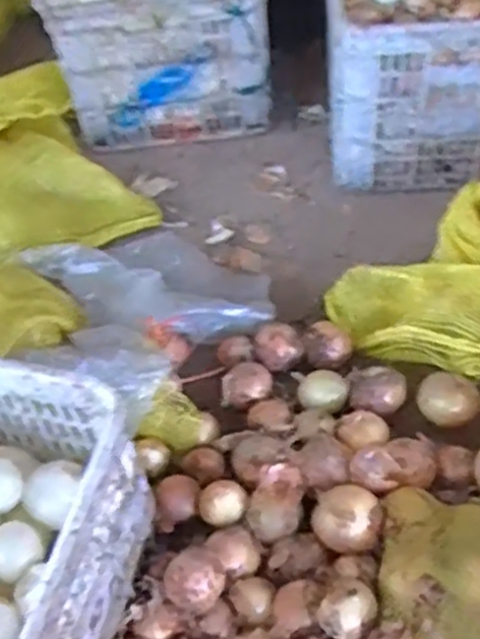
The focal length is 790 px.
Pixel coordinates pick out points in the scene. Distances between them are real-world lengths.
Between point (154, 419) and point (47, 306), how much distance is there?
0.207m

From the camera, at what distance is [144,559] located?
2.908ft

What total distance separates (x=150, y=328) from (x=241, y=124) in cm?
48.6

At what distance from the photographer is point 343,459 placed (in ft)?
3.008

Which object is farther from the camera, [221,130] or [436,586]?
[221,130]

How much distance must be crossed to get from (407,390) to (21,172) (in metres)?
0.699

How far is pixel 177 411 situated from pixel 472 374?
1.170ft

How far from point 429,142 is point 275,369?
17.11 inches

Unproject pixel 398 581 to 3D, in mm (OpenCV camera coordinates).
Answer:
(162, 269, 793)

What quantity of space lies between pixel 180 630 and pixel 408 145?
2.531ft

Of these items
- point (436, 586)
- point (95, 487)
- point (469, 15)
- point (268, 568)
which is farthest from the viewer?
point (469, 15)

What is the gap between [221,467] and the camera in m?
0.961

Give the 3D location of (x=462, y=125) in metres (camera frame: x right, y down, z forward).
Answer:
(0.324, -0.282, 1.174)

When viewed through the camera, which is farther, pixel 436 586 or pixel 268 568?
pixel 268 568

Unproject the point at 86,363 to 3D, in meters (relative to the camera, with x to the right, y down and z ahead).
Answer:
(-0.179, 0.052, 0.920)

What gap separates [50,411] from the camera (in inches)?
31.91

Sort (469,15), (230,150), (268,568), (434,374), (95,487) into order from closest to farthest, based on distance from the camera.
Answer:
1. (95,487)
2. (268,568)
3. (434,374)
4. (469,15)
5. (230,150)

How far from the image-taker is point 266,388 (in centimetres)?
101.7

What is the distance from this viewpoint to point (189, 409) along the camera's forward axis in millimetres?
971

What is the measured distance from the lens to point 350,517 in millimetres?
842

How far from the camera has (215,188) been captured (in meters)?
1.298

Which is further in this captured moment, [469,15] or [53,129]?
[53,129]

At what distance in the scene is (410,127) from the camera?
46.42 inches
